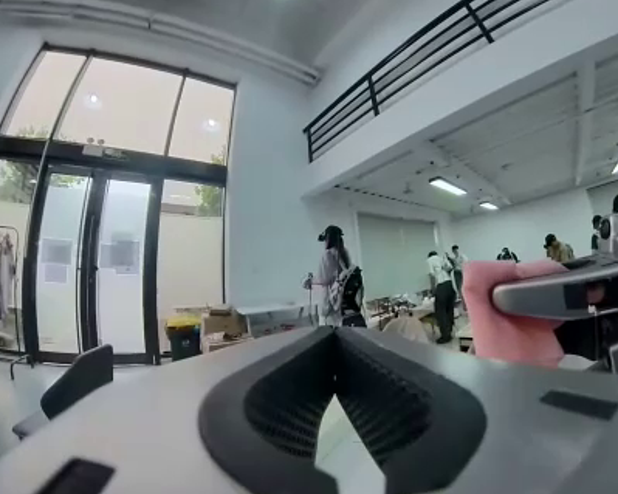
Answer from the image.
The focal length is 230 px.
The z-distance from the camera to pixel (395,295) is 496.3 cm.
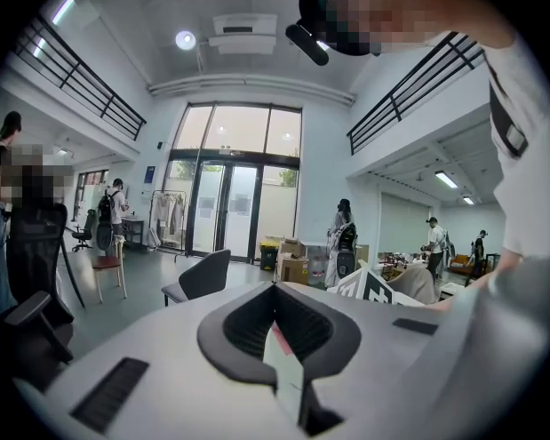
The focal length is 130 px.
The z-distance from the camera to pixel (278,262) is 255.6 cm.
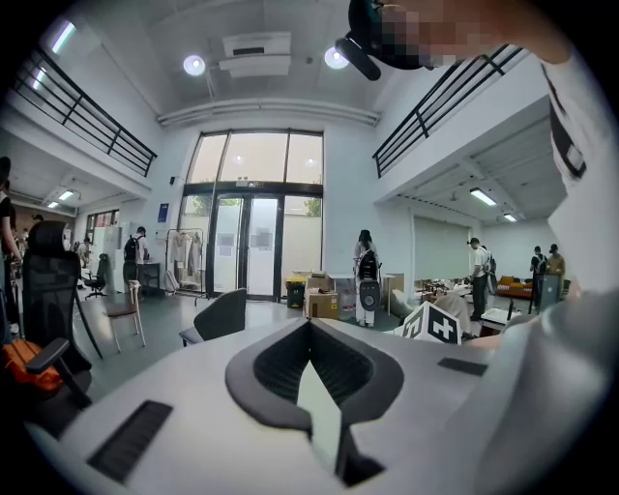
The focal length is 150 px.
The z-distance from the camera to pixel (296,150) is 338.7 cm.
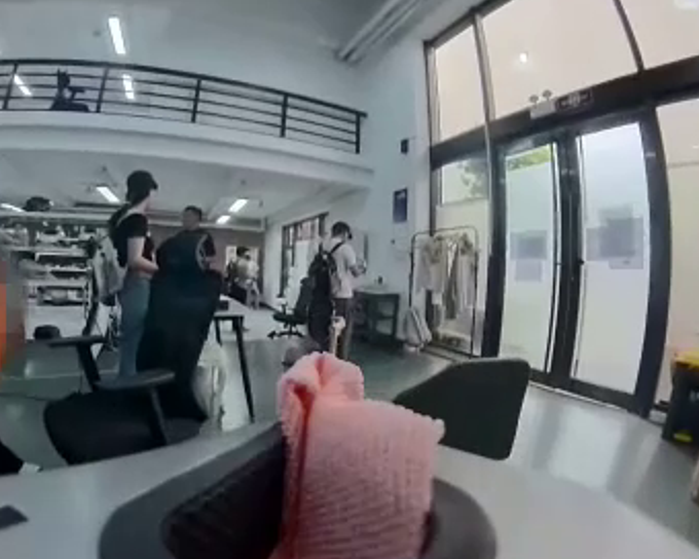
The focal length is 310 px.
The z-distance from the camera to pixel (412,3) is 333.9 cm.
